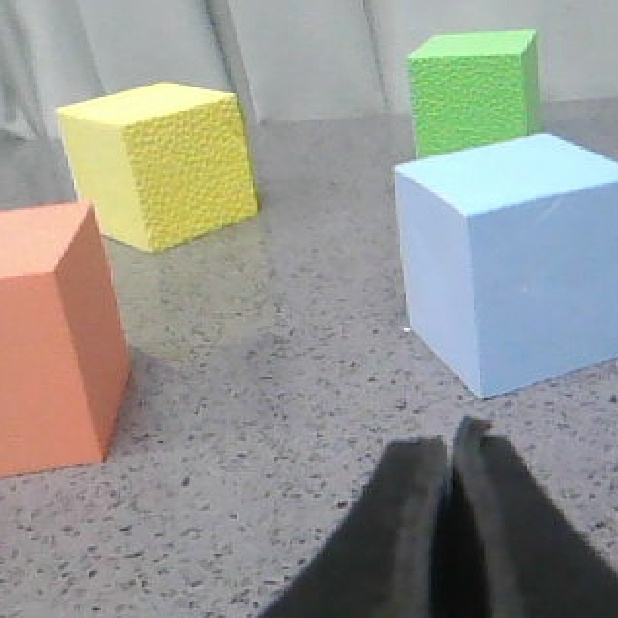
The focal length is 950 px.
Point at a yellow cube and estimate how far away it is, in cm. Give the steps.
Position in the image: (156, 152)
Endpoints: (76, 187), (246, 144)
Size in the image = sqrt((246 - 76)^2 + (187 - 144)^2) = 175 px
Real size ≈ 8.3 cm
Distance = focal length * real size / size in the image = 950 * 8.3 / 175 = 45.1 cm
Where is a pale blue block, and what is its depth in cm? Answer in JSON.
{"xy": [523, 226], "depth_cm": 28.0}
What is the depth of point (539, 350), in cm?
29.8
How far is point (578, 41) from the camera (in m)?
0.614
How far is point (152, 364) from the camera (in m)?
0.337
